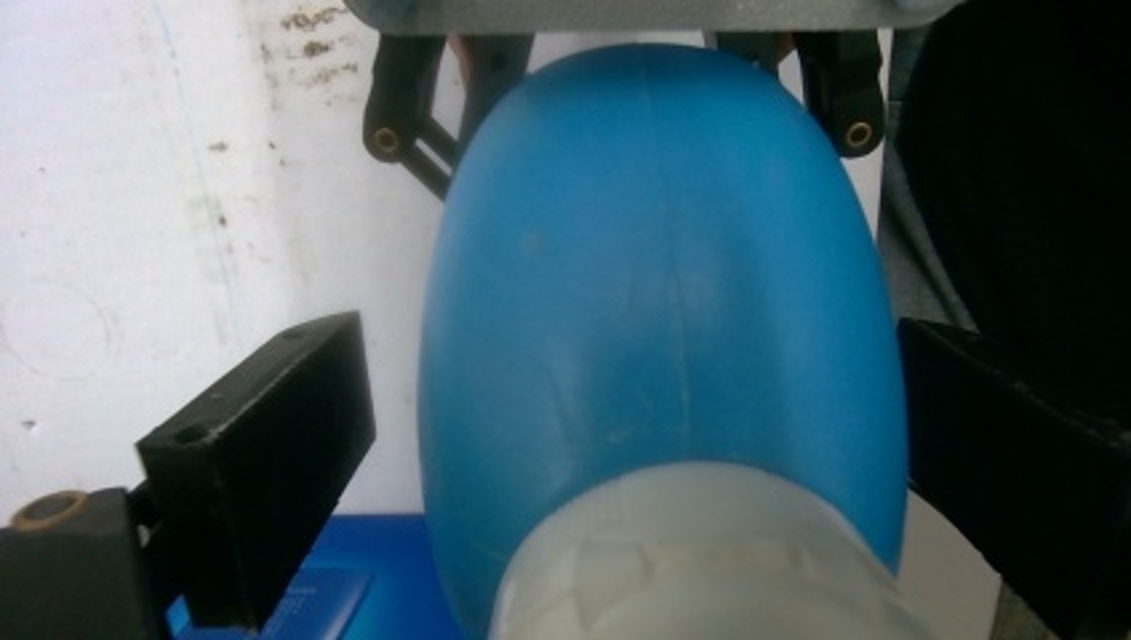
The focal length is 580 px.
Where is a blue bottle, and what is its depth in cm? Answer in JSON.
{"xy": [657, 321], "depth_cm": 6.4}
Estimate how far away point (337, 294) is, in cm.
26.4
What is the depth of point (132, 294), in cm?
26.5
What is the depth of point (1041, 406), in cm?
6.9
